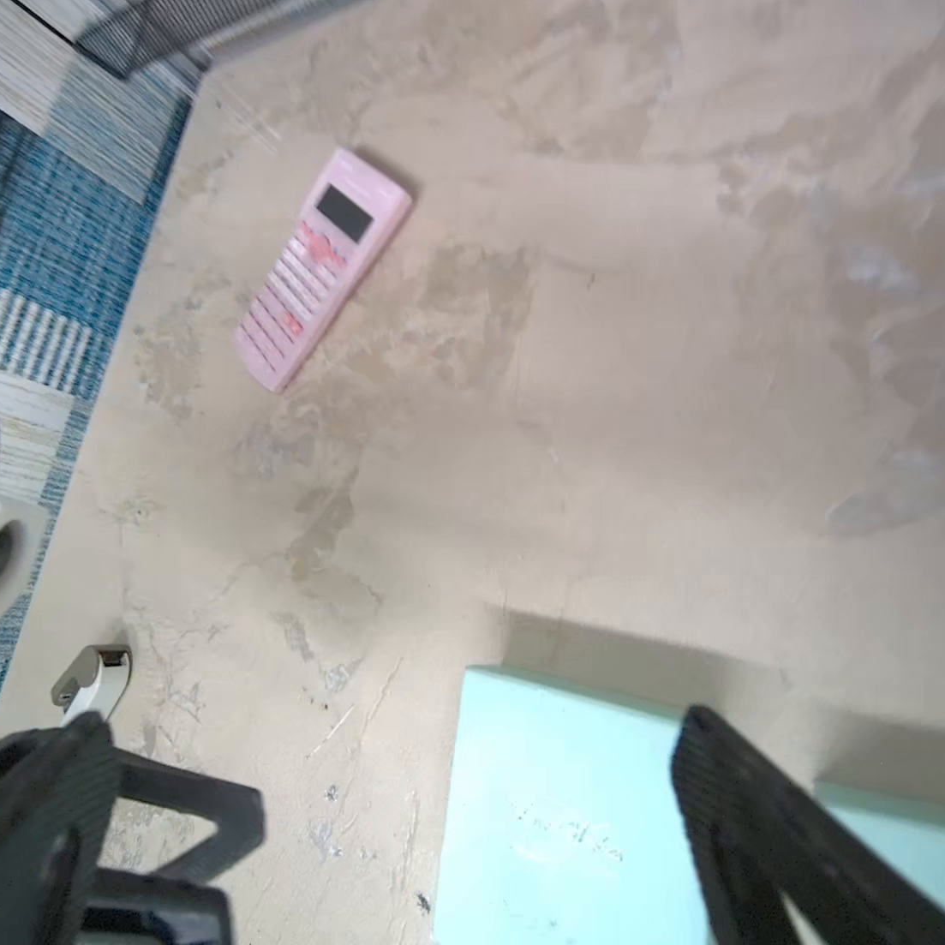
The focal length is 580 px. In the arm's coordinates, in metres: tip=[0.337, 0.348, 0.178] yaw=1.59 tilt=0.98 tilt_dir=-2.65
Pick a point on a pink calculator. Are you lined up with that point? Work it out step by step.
Pink calculator: pixel (325, 262)
Spot straight below the gripper: (634, 709)
Offset right in the image ≈ -0.166 m
Offset up in the image ≈ 0.254 m
Image right, in the arm's axes = (cos(yaw), sin(yaw)) = (cos(1.59), sin(1.59)) = (-0.019, 1.000)
Image up, in the arm's axes = (-sin(yaw), cos(yaw)) = (-1.000, -0.019)
Move = offset right · image right + offset up · image up = -0.166 · (-0.019, 1.000) + 0.254 · (-1.000, -0.019) = (-0.251, -0.171) m
Target = tip + move = (0.337, 0.348) + (-0.251, -0.171) = (0.086, 0.177) m
Distance to move = √((-0.251)² + (-0.171)²) = 0.304 m
Lined up (within 0.02 m)? 0.304 ≥ 0.02, so no
